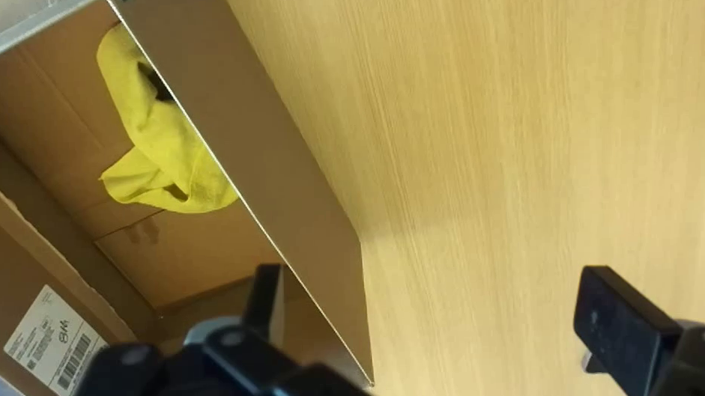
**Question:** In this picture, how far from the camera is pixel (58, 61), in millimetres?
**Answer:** The depth is 643mm.

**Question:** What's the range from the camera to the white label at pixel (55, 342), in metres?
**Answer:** About 0.646m.

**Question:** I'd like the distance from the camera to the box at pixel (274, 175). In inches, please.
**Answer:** Looks like 22.1in.

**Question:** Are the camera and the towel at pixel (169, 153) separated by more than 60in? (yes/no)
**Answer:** no

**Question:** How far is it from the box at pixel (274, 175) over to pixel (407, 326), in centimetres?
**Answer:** Straight line: 47.7cm.

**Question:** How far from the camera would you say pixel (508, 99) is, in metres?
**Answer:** Around 0.708m.

